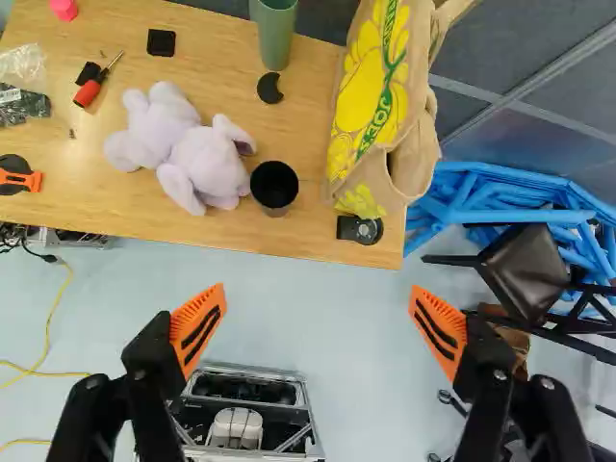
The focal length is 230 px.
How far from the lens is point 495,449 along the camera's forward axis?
0.250ft

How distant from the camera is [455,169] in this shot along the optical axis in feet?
4.146

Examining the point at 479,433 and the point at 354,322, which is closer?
the point at 479,433

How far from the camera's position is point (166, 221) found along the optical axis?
1.739 ft

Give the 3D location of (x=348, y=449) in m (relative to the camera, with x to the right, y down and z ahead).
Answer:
(0.177, 1.161, 1.246)

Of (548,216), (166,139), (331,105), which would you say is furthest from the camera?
(548,216)

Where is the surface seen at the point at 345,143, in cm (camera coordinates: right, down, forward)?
(6.3, -21.5, 51.3)

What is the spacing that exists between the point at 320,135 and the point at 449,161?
101.8 centimetres

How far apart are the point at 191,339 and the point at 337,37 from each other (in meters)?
0.833

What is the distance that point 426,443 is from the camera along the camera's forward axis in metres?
1.333

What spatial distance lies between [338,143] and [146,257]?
3.677ft

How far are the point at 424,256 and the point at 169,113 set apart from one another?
1389mm

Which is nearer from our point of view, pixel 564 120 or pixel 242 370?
pixel 564 120

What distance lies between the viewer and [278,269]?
49.14 inches

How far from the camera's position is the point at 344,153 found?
1.652 ft

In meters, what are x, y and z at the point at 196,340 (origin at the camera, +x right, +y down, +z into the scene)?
(-0.072, 0.060, 0.136)

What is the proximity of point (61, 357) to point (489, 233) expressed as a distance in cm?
238.9

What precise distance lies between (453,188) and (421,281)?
58.8 centimetres

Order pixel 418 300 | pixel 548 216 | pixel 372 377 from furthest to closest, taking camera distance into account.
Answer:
pixel 372 377 → pixel 548 216 → pixel 418 300

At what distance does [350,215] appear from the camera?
2.003 feet

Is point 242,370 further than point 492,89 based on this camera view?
Yes

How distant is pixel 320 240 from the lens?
59.3 centimetres

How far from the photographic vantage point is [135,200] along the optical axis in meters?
0.521
